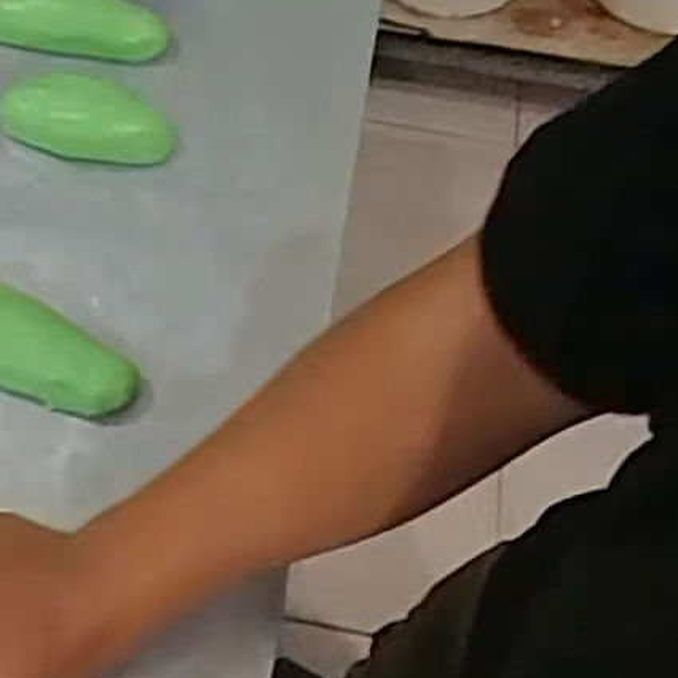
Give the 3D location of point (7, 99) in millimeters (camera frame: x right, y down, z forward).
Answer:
(-189, -136, 610)

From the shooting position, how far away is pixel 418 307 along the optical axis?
41.5cm

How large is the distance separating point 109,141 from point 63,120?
29mm

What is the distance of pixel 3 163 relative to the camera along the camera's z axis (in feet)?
2.023

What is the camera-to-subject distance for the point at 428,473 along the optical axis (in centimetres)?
43.8

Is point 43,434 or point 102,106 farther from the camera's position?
point 102,106

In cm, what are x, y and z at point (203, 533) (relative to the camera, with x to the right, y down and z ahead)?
(-5.3, 7.4, 44.3)

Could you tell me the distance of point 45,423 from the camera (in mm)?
544

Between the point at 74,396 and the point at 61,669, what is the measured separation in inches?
5.91

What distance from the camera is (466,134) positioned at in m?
1.702

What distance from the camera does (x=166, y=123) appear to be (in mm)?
619

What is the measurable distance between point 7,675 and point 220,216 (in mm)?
269

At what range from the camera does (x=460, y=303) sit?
406mm

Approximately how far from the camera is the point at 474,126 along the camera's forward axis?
1708 millimetres

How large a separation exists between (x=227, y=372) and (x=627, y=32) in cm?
133.0

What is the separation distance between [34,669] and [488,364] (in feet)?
0.675

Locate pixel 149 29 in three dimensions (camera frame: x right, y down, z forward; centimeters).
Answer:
(-11.4, -18.6, 64.2)

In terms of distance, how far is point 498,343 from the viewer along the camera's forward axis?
1.340ft

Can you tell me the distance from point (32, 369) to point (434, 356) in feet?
0.752

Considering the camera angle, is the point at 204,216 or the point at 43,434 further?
the point at 204,216
